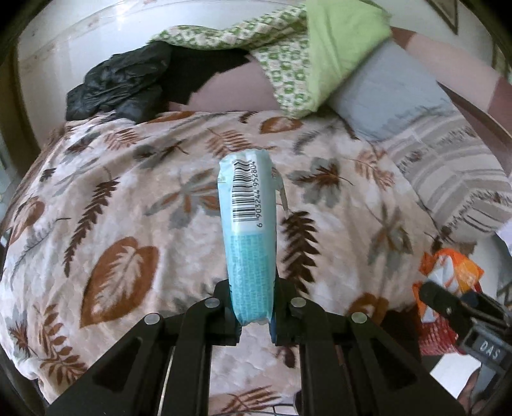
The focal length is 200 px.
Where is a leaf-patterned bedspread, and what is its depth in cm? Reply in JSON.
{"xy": [128, 198], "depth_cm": 30.0}
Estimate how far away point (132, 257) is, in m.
0.232
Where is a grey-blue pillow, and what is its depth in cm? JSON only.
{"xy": [384, 92], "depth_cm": 42.5}
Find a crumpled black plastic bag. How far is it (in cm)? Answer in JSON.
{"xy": [118, 82], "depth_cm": 41.9}
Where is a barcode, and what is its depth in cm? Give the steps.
Pixel: (244, 195)
Opposite edges: (242, 159), (248, 232)
Apparent size = sqrt((248 - 242)**2 + (232 - 159)**2) = 73 px
Physical size ~ 2.9 cm
Distance from the camera = focal length * physical size / apparent size = 200 * 2.9 / 73 = 7.9 cm
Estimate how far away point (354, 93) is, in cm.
49.1
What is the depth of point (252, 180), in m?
0.075
